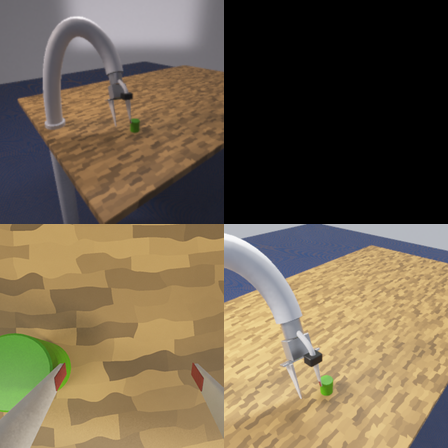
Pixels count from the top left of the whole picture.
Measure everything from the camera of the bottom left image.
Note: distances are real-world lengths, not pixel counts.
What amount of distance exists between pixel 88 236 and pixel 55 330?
3.24 inches

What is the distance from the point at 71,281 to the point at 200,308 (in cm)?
10.7

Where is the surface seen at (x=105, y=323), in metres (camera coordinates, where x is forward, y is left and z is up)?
(0.154, 0.005, 0.010)

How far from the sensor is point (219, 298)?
158mm

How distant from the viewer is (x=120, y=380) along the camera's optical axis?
0.149m

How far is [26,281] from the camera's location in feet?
0.519

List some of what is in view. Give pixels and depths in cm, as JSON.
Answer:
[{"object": "cylinder", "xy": [14, 368], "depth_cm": 10.0}]

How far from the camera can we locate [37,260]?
0.160 metres

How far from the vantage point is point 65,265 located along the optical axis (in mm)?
160

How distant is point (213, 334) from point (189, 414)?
66 mm

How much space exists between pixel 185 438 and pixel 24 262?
0.183 meters

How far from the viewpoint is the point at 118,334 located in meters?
0.154

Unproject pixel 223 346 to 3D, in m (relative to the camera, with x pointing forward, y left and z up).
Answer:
(0.153, -0.090, -0.009)

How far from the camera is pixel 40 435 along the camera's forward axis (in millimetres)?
144

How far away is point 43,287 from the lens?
15.8cm
